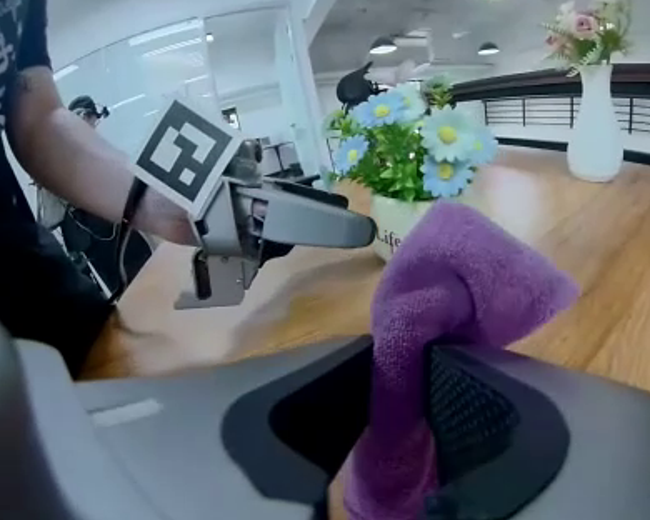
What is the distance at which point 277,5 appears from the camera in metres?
1.93

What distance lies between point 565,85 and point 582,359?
0.74 meters

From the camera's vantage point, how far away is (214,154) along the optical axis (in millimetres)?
161

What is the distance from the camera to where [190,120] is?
0.15 metres

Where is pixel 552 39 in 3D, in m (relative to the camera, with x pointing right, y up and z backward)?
(0.340, 0.348, -0.191)

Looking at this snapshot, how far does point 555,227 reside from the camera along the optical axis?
21.2cm

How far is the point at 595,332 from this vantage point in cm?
10.9

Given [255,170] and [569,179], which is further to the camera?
[569,179]

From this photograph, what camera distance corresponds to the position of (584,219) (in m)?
0.20

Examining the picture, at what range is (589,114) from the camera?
21.0 cm

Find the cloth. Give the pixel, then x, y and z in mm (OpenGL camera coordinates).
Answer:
(439, 274), at (46, -7, -97)

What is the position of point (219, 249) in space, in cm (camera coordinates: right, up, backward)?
(-7.6, 0.6, -18.4)

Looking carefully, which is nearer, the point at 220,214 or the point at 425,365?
the point at 425,365

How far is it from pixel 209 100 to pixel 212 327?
2.98m

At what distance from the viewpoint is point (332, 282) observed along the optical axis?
27.8cm

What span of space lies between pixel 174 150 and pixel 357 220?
137 mm

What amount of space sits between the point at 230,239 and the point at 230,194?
0.101 feet

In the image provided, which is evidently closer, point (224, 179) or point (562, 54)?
point (224, 179)
